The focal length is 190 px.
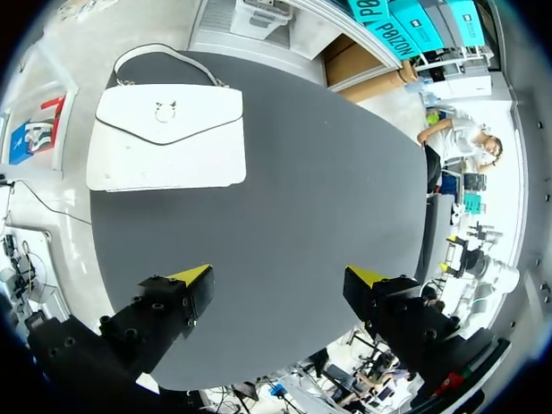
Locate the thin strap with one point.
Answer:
[163,49]

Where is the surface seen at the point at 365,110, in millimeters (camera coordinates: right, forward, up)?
(252, 442, 272)

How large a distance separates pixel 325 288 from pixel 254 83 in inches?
18.16

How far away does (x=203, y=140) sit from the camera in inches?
7.85

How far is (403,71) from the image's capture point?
0.666m

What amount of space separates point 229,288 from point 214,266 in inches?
2.01

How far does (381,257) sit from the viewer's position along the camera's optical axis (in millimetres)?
535

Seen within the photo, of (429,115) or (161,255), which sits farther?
(429,115)

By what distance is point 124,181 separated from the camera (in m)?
0.157

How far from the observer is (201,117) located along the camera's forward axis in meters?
0.194

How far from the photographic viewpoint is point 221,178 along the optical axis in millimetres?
215

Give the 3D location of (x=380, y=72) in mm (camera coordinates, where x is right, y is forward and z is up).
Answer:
(609, 772, 783)

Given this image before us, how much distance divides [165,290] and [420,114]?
447.1 centimetres

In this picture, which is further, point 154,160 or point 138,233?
point 138,233

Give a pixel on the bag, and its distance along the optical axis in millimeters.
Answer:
[166,139], 178 millimeters

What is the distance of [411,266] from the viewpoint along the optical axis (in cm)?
73.2

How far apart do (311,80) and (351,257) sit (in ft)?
4.174

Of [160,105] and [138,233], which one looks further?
[138,233]

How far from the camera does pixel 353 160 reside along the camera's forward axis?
0.422 meters
